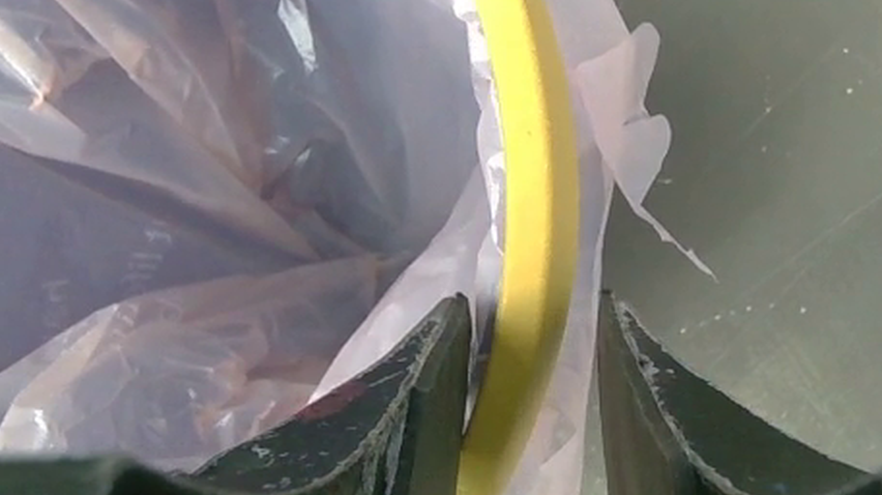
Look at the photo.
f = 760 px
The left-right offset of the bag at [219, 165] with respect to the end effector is 12.7 cm left.
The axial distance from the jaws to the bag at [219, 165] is 12.5 cm.
